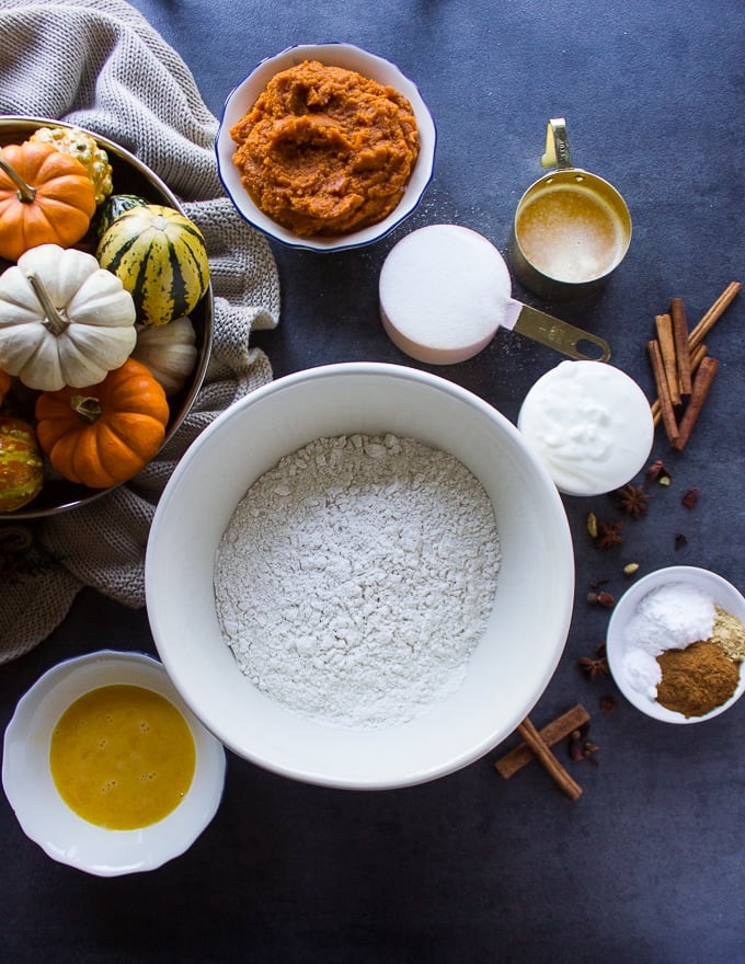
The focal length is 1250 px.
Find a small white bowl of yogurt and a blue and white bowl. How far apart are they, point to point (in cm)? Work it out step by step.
Small white bowl of yogurt: pixel (587, 426), depth ~ 76.4 cm
Blue and white bowl: pixel (348, 62), depth ~ 77.5 cm
Gap in the image plane ~ 26.9 cm
Depth gap = 77.5 - 76.4 = 1.1 cm
Total distance = sqrt(gap in the image plane**2 + depth gap**2) = sqrt(26.9**2 + 1.1**2) = 26.9 cm
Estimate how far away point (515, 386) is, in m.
0.81
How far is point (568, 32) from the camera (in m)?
0.83
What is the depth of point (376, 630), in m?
0.72
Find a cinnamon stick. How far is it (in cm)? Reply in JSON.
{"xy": [705, 330], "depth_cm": 81.4}
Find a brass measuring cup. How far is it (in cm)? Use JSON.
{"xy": [568, 227], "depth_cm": 79.8}
